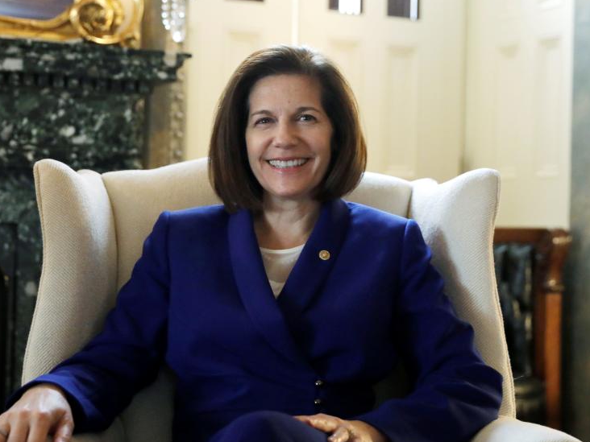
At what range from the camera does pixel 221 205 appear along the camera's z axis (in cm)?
185

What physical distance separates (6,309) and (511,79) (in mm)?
1972

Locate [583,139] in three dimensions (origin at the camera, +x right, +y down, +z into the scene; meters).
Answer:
(0.94, -0.26, 3.10)

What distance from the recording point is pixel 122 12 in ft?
9.19

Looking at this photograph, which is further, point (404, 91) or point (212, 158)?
point (404, 91)

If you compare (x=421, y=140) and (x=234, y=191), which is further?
(x=421, y=140)

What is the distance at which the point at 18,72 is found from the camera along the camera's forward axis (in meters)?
2.54

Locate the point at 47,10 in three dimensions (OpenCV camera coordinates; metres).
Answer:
(-0.71, -0.60, 2.71)

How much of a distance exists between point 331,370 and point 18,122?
1365 mm

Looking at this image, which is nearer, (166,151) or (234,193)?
(234,193)

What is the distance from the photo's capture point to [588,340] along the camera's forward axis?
3.07m

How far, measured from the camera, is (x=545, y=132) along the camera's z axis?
3333 mm

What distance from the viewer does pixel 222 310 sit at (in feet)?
5.33

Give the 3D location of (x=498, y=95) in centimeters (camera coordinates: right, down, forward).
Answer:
(76, -47, 355)

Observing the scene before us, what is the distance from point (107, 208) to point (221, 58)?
1.52 meters

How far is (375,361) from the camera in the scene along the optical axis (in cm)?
163

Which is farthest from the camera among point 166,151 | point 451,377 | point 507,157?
point 507,157

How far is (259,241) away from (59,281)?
0.37 meters

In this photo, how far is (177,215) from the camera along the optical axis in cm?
180

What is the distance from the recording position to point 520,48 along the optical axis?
11.3ft

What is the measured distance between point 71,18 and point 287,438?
5.93 feet

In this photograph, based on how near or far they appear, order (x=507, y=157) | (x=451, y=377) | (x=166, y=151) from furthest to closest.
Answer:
(x=507, y=157) > (x=166, y=151) > (x=451, y=377)

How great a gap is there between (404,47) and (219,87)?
2.61 ft
